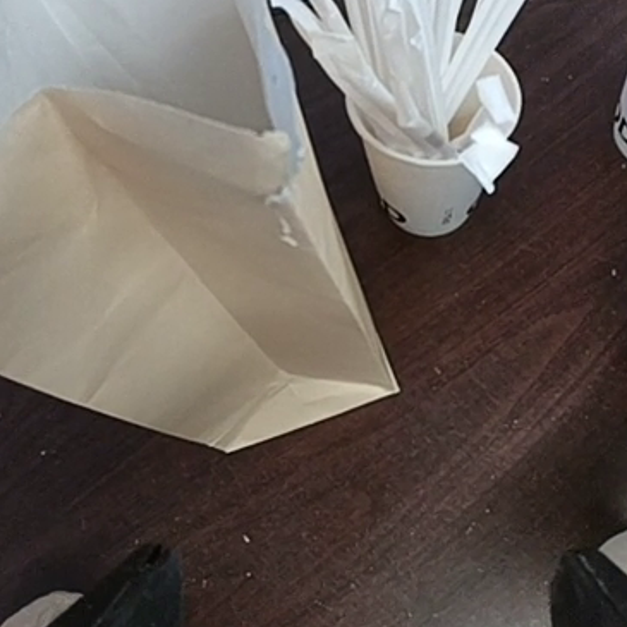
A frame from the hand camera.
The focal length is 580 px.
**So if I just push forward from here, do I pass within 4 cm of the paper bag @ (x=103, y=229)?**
no

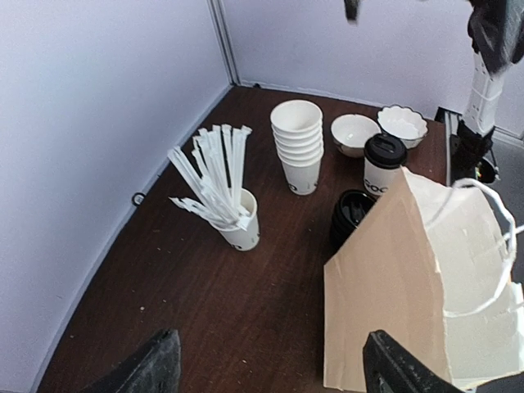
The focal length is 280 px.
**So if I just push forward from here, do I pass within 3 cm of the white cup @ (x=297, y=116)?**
no

